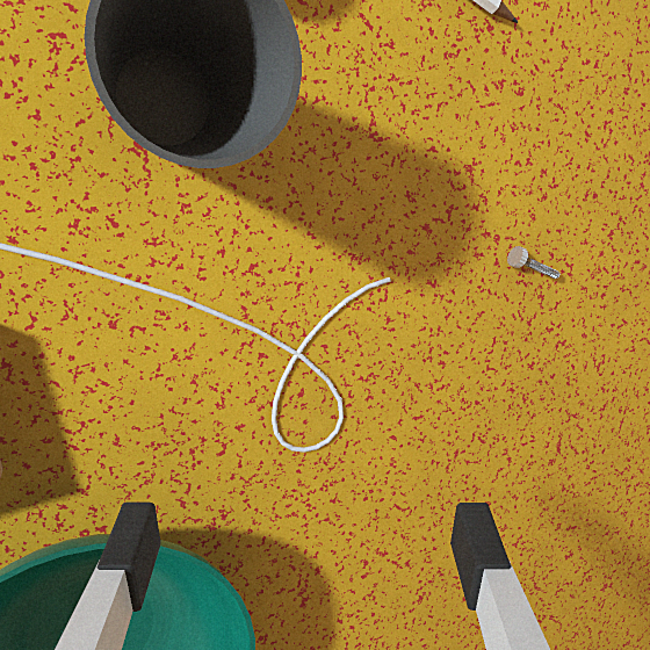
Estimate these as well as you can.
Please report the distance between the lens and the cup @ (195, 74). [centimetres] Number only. 29.6
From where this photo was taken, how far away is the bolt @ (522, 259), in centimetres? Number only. 38.7
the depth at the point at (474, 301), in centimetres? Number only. 39.7
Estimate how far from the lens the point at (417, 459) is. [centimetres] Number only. 40.9
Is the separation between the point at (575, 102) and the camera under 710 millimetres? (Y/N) Y.
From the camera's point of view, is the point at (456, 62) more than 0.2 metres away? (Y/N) Y.
